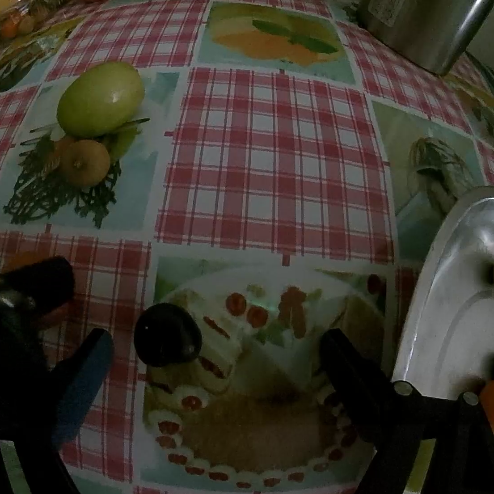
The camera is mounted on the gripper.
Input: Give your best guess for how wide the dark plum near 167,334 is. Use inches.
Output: 1.0 in
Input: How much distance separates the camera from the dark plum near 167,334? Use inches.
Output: 3.9 in
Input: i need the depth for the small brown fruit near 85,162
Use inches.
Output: 4.5 in
